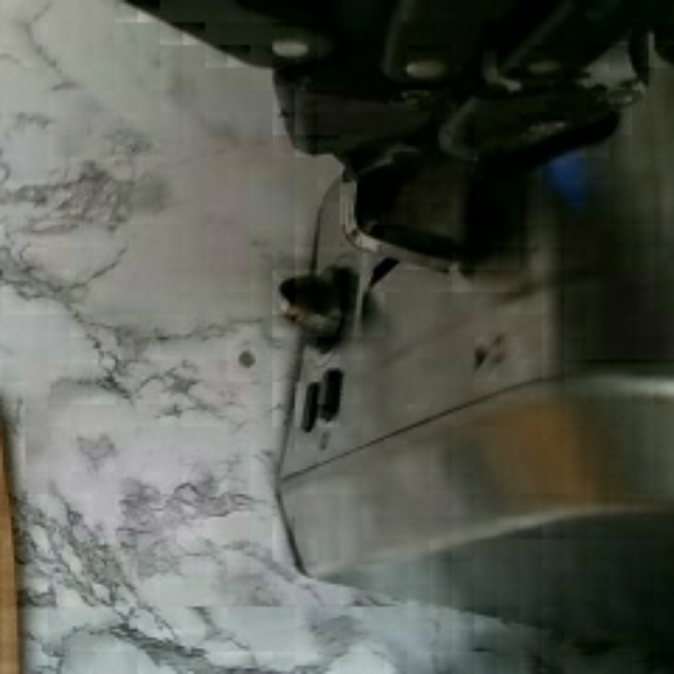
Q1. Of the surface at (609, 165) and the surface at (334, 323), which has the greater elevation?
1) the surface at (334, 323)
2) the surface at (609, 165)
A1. 2

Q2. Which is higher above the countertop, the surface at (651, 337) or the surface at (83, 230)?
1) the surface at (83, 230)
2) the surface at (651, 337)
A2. 2

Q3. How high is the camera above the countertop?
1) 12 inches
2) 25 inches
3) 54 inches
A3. 1

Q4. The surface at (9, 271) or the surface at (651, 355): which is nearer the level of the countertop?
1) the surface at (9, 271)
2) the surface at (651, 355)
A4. 1

